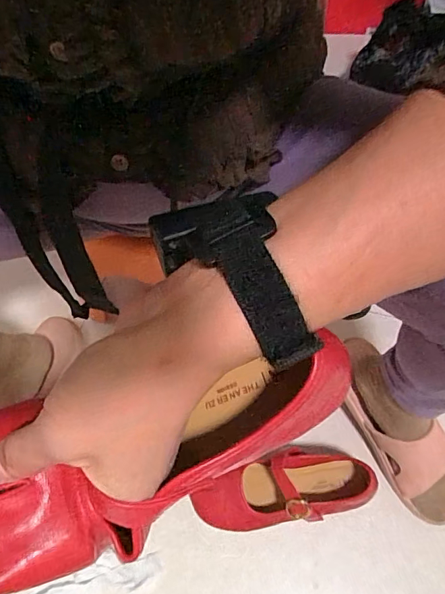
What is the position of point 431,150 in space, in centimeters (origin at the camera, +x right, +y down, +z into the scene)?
(8.1, -5.7, 17.0)

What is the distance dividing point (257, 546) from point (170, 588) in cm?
12.8

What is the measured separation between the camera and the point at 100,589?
58.3 cm

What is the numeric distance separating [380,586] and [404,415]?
236 mm

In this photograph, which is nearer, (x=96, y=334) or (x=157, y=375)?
(x=157, y=375)

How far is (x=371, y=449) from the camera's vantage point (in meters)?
0.65

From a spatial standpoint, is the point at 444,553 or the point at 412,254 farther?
the point at 444,553

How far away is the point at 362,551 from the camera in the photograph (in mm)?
599

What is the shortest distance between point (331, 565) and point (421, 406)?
269 mm

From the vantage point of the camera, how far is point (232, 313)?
0.560ft

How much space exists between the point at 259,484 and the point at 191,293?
520 millimetres

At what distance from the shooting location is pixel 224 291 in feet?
0.57

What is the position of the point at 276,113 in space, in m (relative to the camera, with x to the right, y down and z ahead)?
(0.042, -0.141, 0.339)

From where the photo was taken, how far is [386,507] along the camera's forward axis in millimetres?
629

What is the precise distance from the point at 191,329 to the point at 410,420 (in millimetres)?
462

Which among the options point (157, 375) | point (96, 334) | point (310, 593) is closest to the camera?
point (157, 375)

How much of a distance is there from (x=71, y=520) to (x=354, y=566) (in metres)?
0.52

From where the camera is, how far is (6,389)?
1.917 ft

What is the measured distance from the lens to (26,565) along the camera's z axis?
0.21 metres

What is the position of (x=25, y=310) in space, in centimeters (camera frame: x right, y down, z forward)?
(-34.1, 2.3, 76.4)

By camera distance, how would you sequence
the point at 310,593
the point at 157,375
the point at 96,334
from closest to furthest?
the point at 157,375 < the point at 310,593 < the point at 96,334

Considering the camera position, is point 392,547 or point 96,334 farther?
point 96,334

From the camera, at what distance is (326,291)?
6.91 inches
